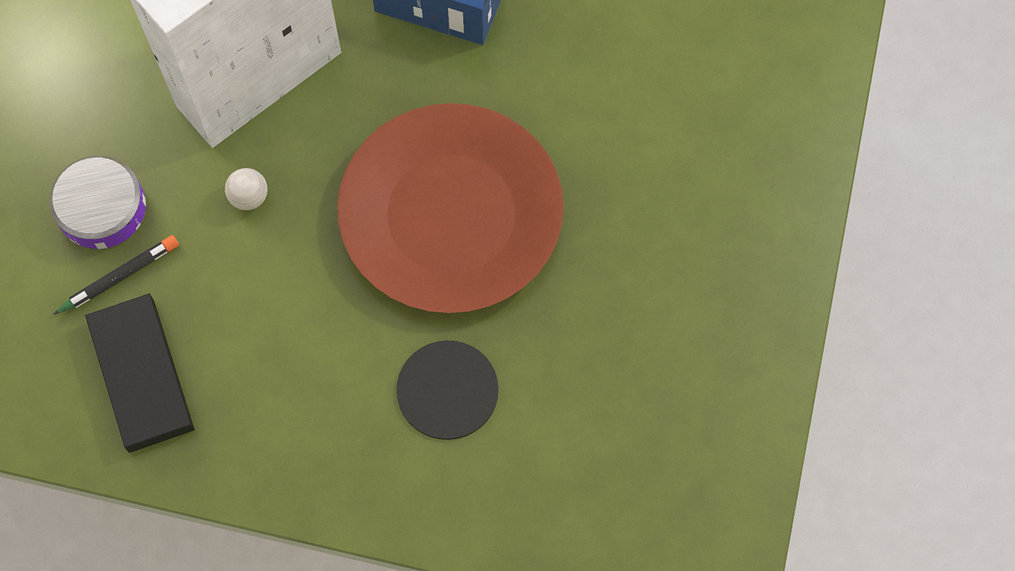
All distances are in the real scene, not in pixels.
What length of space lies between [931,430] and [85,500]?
1204 millimetres

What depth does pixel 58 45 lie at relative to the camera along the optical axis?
64.45 inches

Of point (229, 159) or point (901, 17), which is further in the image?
point (901, 17)

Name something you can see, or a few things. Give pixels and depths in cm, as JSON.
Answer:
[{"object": "ball", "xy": [246, 189], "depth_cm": 154.5}, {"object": "marker", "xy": [119, 274], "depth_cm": 154.5}]

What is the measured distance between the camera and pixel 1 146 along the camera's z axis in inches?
63.03

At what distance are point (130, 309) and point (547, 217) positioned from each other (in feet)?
1.301

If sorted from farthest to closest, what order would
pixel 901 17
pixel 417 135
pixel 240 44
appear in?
pixel 901 17
pixel 417 135
pixel 240 44

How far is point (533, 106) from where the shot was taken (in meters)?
1.616

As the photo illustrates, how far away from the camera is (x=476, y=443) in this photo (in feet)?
4.934

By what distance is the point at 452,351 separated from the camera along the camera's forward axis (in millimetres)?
1529

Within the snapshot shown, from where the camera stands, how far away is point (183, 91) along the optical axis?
151.3 centimetres

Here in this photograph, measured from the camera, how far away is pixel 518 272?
1.541m

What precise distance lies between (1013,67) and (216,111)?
1463 mm

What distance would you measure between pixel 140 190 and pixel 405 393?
0.317 meters

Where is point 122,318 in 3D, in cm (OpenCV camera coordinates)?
(-35.4, 3.0, 152.0)

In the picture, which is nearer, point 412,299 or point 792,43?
point 412,299

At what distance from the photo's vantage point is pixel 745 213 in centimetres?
157.9

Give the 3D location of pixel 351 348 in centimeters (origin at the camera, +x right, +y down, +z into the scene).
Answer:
(-14.5, 5.9, 153.4)
